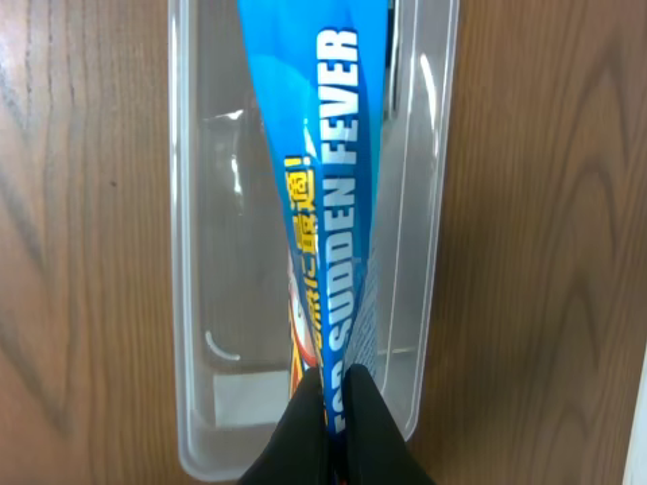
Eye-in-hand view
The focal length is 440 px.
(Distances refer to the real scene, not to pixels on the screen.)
<question>distance from the spot at pixel (16, 361) to the spot at pixel (81, 309)?</question>
<answer>approximately 51 mm</answer>
<question>Need depth of the spot at pixel (66, 208) from the camera.</question>
<answer>approximately 269 mm</answer>
<question>What's the depth of the spot at pixel (161, 340) in this frame?</question>
<answer>approximately 302 mm</answer>
<question>Compute the depth of the spot at pixel (73, 47) in camera coordinates.</question>
<answer>approximately 253 mm</answer>
<question>What's the as-the-crow-flies distance from the spot at pixel (182, 70) to the spot at pixel (73, 47)?</question>
<answer>approximately 60 mm</answer>
<question>Please tell me the depth of the spot at pixel (181, 177) as seen from the camera.</question>
<answer>approximately 283 mm</answer>
<question>In the actual world, the spot at pixel (66, 208) is how far from the spot at pixel (161, 340)?</question>
<answer>approximately 104 mm</answer>
